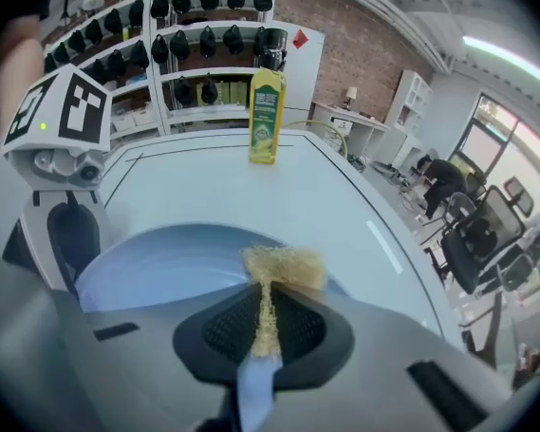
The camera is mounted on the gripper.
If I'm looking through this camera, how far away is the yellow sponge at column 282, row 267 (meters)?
0.116 metres
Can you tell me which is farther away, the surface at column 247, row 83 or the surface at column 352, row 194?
the surface at column 247, row 83
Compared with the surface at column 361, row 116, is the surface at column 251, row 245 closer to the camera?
yep
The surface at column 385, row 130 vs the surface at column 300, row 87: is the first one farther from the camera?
yep
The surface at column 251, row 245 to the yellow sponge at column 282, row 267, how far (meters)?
0.047 metres
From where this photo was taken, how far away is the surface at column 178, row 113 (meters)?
1.137 metres
